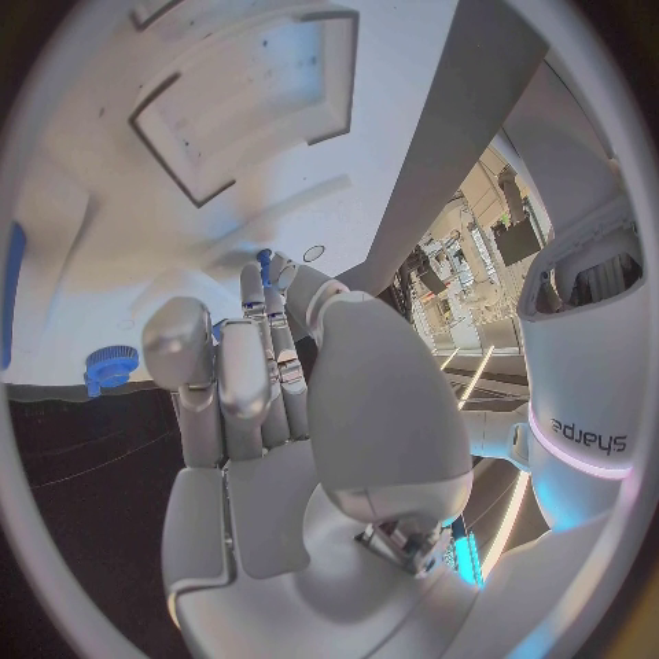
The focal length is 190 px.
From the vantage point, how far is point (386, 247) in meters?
0.27

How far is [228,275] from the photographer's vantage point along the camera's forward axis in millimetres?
131

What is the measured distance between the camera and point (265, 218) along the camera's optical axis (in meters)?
0.10

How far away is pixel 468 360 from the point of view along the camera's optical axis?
3.42 meters

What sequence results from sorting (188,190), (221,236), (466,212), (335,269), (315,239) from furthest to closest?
(466,212) → (335,269) → (315,239) → (221,236) → (188,190)

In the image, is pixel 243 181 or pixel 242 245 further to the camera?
pixel 242 245

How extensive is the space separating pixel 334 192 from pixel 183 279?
0.12 m

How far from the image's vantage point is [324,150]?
0.08 m

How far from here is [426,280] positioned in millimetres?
2519

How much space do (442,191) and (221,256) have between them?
25.4 cm

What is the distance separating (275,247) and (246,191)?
5.4 centimetres

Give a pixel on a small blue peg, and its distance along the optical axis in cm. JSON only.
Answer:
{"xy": [264, 260], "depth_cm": 12.5}

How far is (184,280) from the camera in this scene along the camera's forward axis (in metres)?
0.11

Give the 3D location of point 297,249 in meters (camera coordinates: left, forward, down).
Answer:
(0.022, 0.150, -0.054)

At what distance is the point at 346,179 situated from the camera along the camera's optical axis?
109 millimetres

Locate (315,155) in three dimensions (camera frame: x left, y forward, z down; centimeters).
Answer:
(0.4, 8.1, -7.2)

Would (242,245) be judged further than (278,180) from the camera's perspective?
Yes

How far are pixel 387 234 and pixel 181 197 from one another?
0.23 meters
